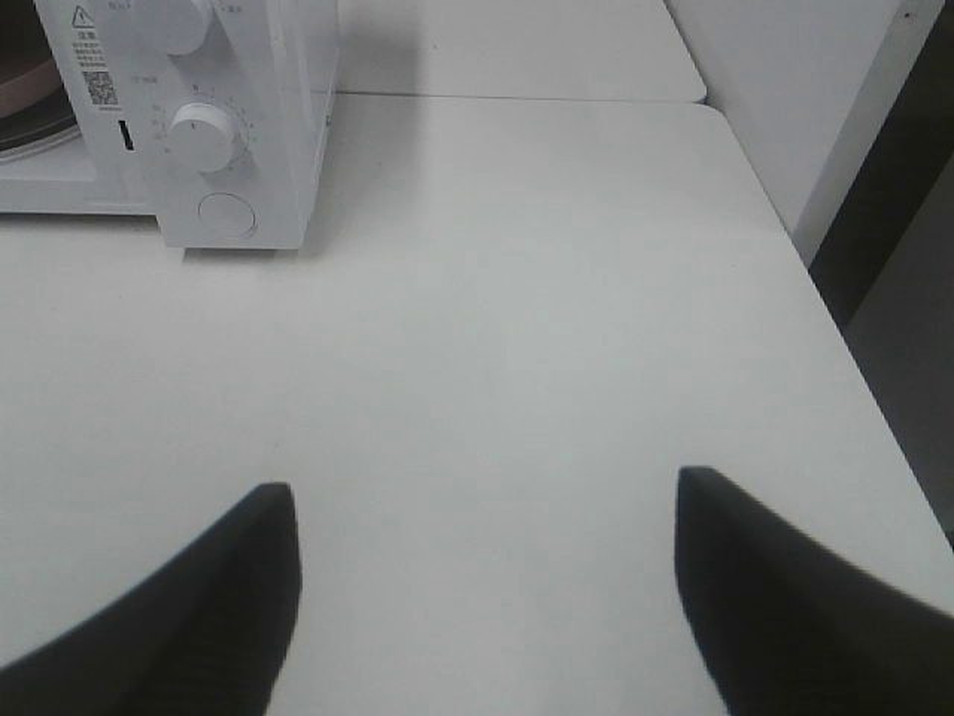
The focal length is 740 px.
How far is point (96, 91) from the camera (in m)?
0.424
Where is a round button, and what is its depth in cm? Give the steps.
Location: (227, 215)
Endpoints: (198, 210), (253, 221)
Size in the image = √((253 − 198)² + (221 − 210)²) = 56 px
Actual size ≈ 3.5 cm
Distance = focal length × actual size ÷ size in the image = 740 × 3.5 ÷ 56 = 46.2 cm
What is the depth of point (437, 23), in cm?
78.6
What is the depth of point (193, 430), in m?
0.425
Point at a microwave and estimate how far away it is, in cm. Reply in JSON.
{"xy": [173, 111], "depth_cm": 43.1}
